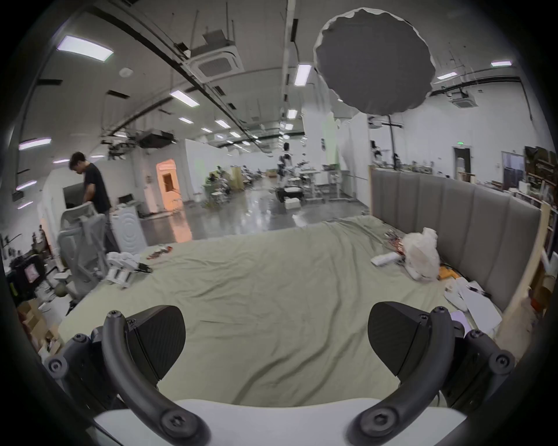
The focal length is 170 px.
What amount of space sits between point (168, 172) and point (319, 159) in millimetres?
6476

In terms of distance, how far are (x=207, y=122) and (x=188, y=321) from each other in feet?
27.408

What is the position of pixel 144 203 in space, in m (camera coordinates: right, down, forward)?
(-5.945, -0.895, 5.693)

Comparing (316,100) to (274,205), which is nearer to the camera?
(274,205)

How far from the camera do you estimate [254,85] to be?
17.877 ft

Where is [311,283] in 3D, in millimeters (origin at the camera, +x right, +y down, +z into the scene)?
(122, 227, 591)

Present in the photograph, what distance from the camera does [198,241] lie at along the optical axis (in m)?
1.156

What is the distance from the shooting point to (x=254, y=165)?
7.027m

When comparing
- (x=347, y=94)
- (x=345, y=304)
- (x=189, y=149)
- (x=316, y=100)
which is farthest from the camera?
(x=189, y=149)

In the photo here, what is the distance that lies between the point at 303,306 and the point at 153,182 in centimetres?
841.1

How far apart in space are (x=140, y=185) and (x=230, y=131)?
480.5cm

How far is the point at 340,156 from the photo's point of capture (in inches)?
139.10

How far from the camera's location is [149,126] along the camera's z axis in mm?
4669

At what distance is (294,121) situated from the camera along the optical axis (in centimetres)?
653.7

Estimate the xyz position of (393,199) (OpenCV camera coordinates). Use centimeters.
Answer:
(69.4, -14.6, 84.2)

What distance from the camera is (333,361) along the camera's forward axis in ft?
0.954

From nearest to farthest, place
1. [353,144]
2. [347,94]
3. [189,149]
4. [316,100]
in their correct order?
1. [347,94]
2. [353,144]
3. [316,100]
4. [189,149]

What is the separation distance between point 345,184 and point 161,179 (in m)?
7.519

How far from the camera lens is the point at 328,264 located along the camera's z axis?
683 mm

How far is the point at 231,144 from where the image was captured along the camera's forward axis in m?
6.909

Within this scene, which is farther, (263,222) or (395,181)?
(263,222)

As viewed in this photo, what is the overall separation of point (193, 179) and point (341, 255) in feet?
23.405

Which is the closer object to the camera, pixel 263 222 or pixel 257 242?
pixel 257 242
